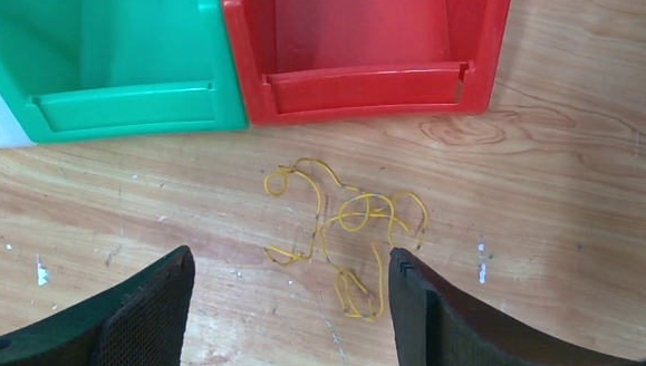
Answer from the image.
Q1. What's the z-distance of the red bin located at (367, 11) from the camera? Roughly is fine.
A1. 28 centimeters

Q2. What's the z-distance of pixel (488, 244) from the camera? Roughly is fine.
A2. 26 centimeters

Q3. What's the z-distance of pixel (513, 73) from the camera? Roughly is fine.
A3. 27 centimeters

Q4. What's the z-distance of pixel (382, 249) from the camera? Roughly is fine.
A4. 26 centimeters

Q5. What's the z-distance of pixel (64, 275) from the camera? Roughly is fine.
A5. 28 centimeters

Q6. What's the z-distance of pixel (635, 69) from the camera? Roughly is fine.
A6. 26 centimeters

